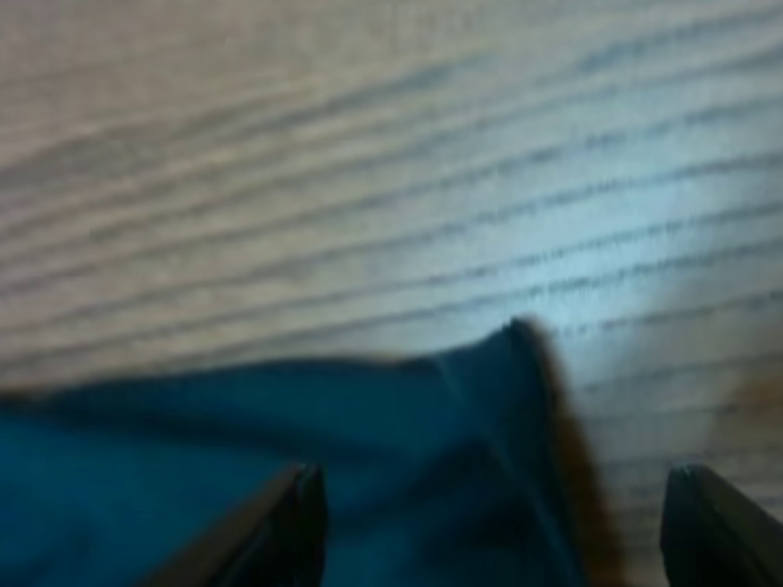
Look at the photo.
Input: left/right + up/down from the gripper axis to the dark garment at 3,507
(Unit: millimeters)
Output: left 133 millimeters / down 70 millimeters
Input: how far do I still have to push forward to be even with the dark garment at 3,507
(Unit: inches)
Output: 2.6 inches
